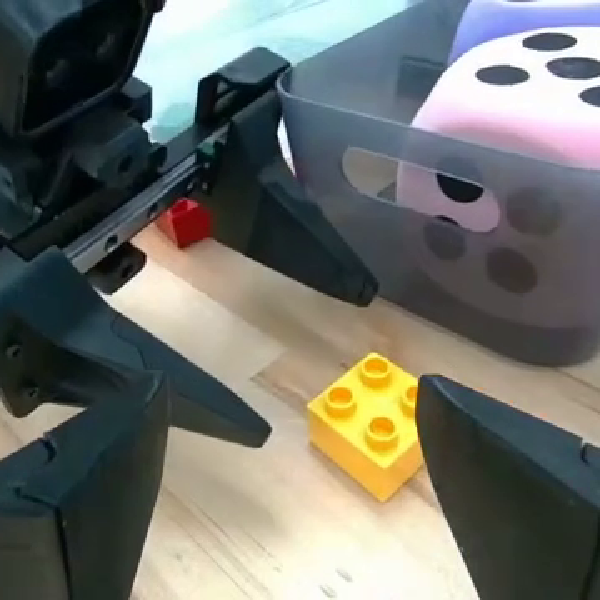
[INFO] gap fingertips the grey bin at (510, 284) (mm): 102
